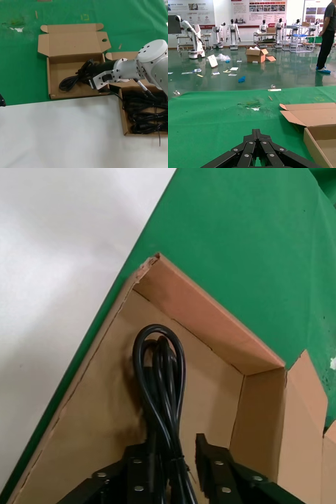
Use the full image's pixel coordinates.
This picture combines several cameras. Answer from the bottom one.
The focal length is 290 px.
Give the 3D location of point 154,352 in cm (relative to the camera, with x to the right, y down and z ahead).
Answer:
(-1.0, 1.3, 21.8)

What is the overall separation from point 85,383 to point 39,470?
0.063 metres

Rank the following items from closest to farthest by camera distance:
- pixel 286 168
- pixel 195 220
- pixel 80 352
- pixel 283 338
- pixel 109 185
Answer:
pixel 80 352 → pixel 109 185 → pixel 195 220 → pixel 283 338 → pixel 286 168

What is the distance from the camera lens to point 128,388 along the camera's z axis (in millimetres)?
234

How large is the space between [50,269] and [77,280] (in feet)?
0.072

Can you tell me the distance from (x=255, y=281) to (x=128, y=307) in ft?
0.709

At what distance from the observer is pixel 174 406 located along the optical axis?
0.204m

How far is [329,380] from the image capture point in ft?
1.489

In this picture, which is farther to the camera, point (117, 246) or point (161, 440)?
point (117, 246)

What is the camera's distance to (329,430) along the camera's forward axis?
0.408 m

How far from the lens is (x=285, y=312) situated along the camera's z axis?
422mm

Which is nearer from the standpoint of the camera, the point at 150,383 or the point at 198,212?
the point at 150,383

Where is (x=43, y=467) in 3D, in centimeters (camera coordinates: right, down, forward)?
(-8.0, 8.4, 18.1)

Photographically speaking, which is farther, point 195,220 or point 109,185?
point 195,220

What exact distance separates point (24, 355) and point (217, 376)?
0.190 meters

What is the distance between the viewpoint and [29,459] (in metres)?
0.175

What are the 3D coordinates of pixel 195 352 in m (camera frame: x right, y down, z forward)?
(0.027, 0.017, 0.293)

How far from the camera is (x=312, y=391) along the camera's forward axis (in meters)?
0.352

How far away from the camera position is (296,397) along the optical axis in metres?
0.307

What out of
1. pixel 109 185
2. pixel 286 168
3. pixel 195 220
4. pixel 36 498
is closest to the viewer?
pixel 36 498

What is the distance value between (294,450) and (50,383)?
0.242 metres

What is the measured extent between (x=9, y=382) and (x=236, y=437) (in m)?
0.216

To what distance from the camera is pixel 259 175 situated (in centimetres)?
48.2
